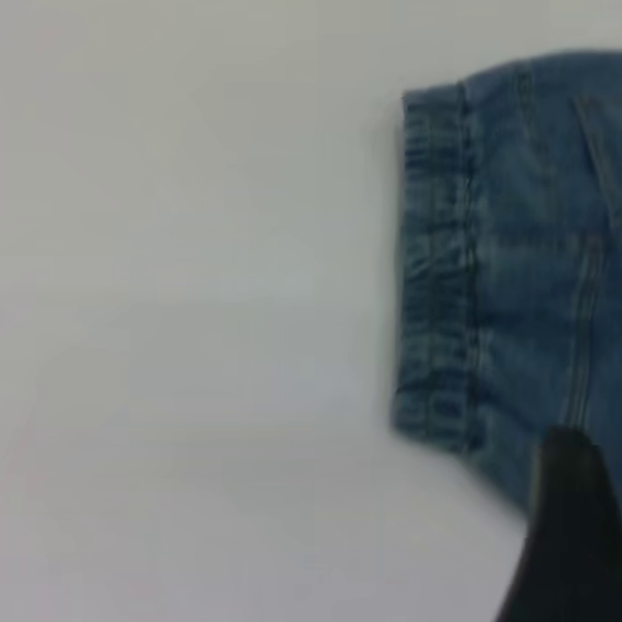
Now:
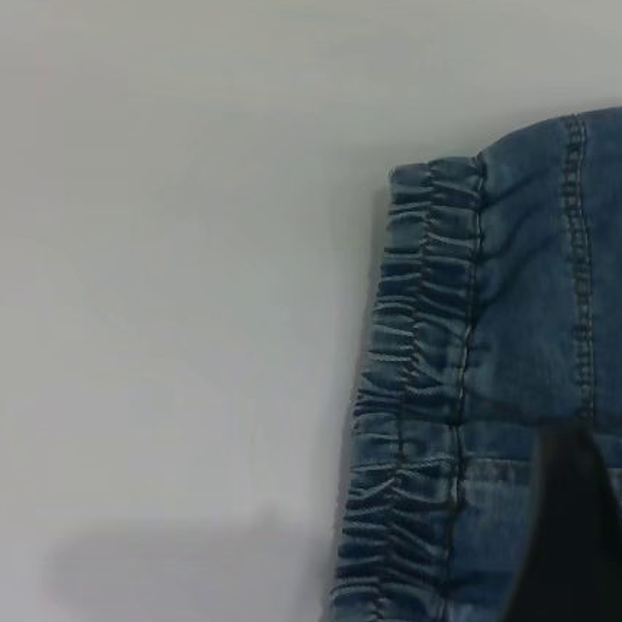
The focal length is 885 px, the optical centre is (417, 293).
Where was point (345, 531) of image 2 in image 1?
[404, 298]
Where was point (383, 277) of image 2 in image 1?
[406, 157]
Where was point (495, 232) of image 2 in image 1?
[476, 127]
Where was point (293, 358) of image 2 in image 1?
[354, 216]
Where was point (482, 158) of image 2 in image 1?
[460, 85]
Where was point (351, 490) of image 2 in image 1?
[405, 273]
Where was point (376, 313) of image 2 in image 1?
[405, 178]
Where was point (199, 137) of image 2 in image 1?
[274, 102]
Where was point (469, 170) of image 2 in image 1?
[452, 91]
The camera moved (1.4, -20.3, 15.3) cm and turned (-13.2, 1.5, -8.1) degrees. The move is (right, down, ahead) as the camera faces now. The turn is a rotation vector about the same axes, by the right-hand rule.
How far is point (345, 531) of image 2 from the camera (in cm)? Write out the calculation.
Same point in image 1: (404, 298)
Lens distortion: small
With the camera's turn undone = (404, 298) rotated by (13.2, -1.5, 8.1) degrees = (394, 88)
Parallax in y = 88 − 531 = -443 px
Pixels from centre = 88 − 293 = -205 px
Depth = (focal length × move down − pixels from centre × move ahead) ÷ parallax = (885 × (-20.3) − (-205) × 15.3) ÷ (-443) = (-17965.5 − (-3136.5)) ÷ (-443) = -14829 ÷ (-443) = 33.5 cm
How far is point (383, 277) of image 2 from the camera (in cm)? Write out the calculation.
Same point in image 1: (406, 157)
Lens distortion: small
With the camera's turn undone = (406, 157) rotated by (13.2, -1.5, 8.1) degrees = (417, -65)
Parallax in y = -65 − 277 = -342 px
Pixels from centre = -65 − 293 = -358 px
Depth = (focal length × move down − pixels from centre × move ahead) ÷ parallax = (885 × (-20.3) − (-358) × 15.3) ÷ (-342) = (-17965.5 − (-5477.4)) ÷ (-342) = -12488.1 ÷ (-342) = 36.5 cm
